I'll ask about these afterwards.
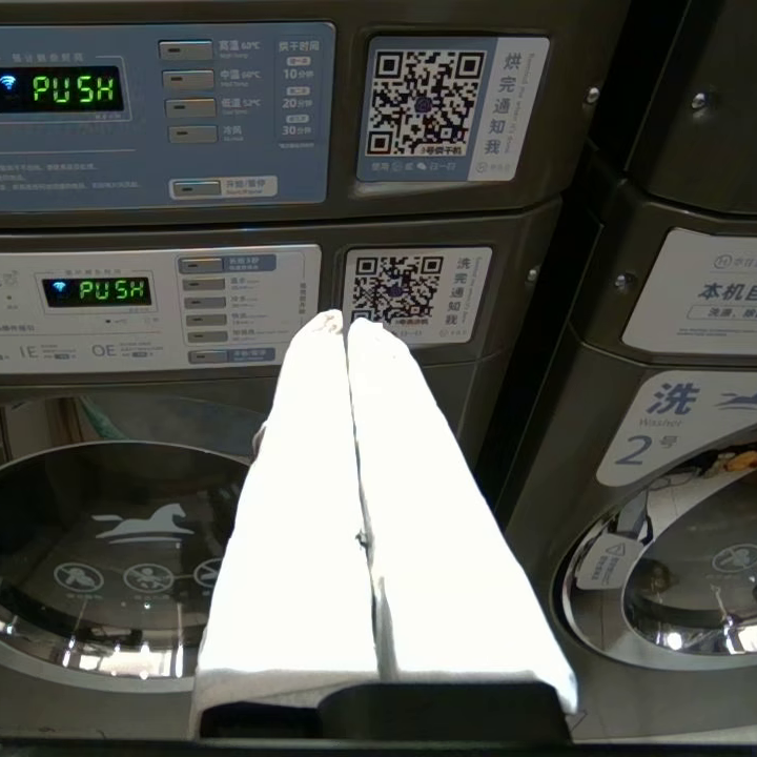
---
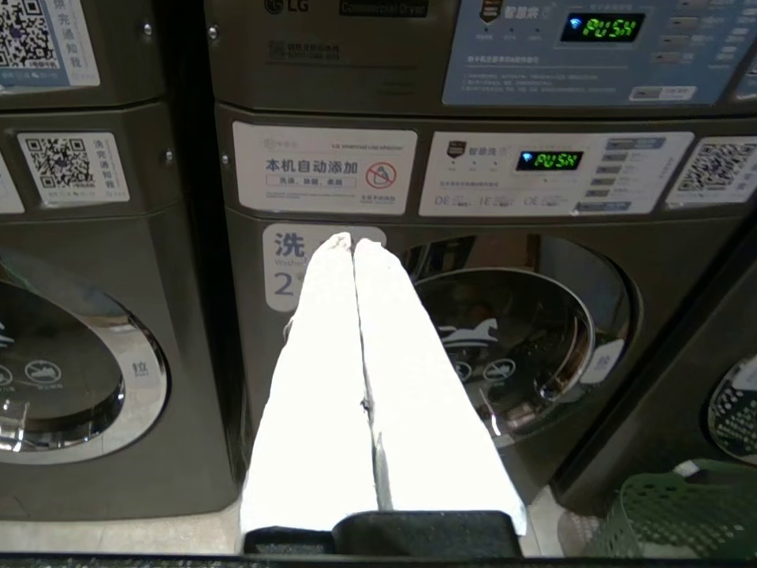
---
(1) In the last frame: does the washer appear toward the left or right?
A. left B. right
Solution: A. left
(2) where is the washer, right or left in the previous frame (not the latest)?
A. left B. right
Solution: B. right
